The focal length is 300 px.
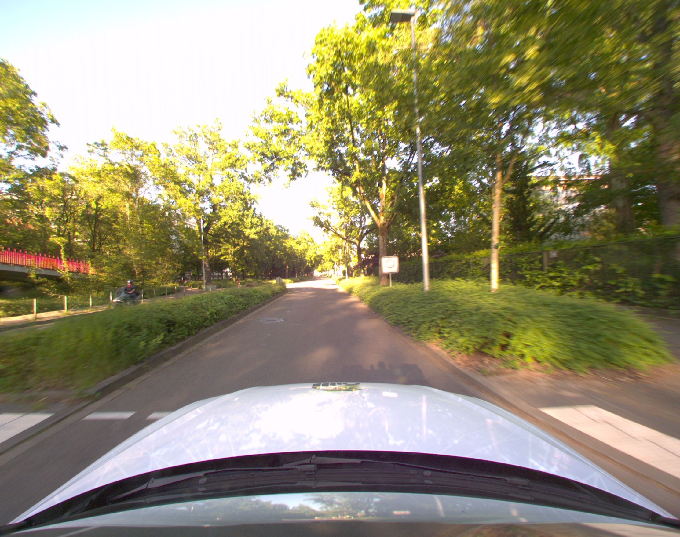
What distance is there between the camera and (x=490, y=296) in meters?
5.75

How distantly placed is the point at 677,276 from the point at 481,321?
7.32 metres

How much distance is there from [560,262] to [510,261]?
288 centimetres

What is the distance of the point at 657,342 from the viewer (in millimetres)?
5090

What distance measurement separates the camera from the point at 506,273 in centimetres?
1246

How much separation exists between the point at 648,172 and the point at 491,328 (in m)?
7.23

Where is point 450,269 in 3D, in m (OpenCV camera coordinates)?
(6.39, 0.07, 17.41)

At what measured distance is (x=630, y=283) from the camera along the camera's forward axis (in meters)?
7.38

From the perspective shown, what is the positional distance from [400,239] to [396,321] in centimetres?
2713

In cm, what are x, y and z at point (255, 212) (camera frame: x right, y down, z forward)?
(-1329, -859, 4617)

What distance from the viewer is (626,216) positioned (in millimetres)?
19272

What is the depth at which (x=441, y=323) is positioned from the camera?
5.80 metres

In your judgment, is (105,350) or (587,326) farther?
(587,326)

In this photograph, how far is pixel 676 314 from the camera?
6472 mm

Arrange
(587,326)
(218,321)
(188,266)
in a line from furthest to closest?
(188,266), (218,321), (587,326)

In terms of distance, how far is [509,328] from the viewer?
4.54 m

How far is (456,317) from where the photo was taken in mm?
5402

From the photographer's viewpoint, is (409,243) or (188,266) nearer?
(409,243)

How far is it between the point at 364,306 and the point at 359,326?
17.2 feet

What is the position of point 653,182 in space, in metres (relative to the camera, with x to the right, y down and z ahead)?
(8.40, -2.27, 8.20)

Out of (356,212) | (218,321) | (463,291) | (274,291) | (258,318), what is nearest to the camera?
(463,291)

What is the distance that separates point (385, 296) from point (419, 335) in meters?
4.04
